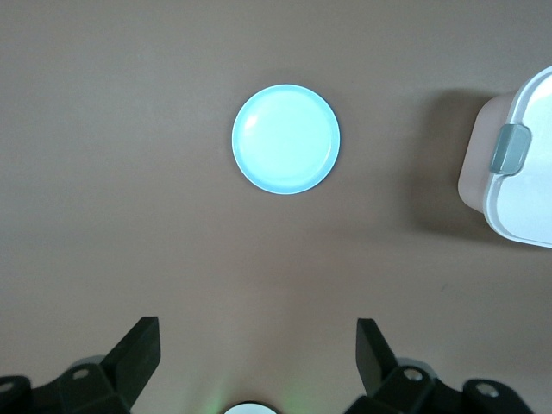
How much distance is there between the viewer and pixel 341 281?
0.647m

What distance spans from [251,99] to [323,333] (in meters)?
0.469

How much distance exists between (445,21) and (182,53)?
0.441 m

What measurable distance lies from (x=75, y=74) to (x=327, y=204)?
501 millimetres

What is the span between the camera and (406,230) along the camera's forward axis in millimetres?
622

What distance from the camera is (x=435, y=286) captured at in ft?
2.113

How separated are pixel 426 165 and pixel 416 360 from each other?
39.7cm

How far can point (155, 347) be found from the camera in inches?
5.80

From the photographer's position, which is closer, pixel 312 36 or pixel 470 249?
pixel 312 36

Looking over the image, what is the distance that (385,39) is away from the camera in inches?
21.78

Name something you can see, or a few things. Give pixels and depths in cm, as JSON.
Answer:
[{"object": "blue plate", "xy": [285, 138], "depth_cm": 58.6}]

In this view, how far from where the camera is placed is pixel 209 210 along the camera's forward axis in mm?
625

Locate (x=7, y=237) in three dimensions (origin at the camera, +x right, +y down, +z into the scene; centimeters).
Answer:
(-53.1, 5.3, 64.9)

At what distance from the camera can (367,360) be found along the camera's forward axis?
0.132 m

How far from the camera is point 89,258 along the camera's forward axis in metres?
0.653

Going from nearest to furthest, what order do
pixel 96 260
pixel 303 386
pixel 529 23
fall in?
pixel 529 23, pixel 96 260, pixel 303 386

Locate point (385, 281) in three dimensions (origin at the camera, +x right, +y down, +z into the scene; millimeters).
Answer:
(205, 137, 644)
